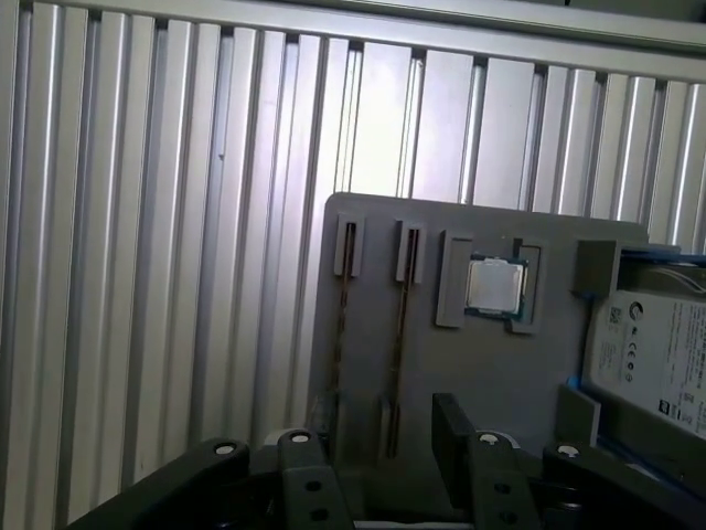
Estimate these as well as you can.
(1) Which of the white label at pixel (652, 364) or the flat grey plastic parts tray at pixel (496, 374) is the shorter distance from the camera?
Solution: white label
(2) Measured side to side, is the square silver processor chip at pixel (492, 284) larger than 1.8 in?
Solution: no
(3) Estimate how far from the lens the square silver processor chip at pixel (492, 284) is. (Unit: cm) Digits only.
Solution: 26.3
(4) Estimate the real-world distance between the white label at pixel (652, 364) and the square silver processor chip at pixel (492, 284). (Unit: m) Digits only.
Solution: 0.090
